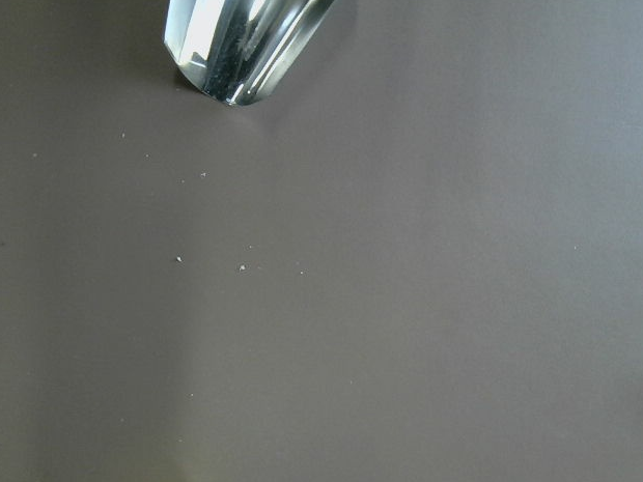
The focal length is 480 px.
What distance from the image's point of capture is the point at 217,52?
0.944 ft

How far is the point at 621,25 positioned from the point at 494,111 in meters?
0.108

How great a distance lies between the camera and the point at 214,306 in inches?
12.29

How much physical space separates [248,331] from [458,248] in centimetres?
15.1

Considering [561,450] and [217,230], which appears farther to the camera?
[561,450]

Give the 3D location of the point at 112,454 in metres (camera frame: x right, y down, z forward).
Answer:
(-0.136, 0.139, 0.312)

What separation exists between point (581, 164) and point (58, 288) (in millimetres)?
354

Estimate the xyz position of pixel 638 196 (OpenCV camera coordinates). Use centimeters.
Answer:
(22.0, -3.1, 33.0)

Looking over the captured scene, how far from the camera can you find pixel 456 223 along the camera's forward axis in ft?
1.054

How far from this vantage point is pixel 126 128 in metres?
0.303

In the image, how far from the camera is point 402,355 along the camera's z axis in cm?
32.3

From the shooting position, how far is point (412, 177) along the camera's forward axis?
1.042 feet

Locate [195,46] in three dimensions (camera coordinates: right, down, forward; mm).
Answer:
(-74, -115, 285)

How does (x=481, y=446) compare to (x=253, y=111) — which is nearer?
(x=253, y=111)

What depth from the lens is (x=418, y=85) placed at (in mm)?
315

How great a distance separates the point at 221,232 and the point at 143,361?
0.097 m

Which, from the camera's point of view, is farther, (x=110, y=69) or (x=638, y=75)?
(x=638, y=75)

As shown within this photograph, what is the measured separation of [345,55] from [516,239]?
0.552 ft

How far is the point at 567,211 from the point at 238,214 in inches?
8.79

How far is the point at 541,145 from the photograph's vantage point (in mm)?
323

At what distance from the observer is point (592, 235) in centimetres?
32.9
